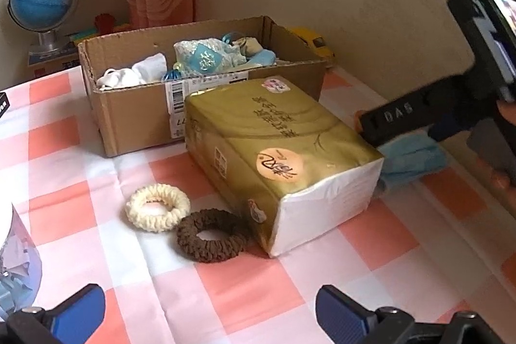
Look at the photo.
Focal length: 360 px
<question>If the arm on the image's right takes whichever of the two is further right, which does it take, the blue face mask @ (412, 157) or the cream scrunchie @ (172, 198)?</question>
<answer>the blue face mask</answer>
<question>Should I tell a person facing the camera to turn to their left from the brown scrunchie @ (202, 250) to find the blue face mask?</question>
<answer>yes</answer>
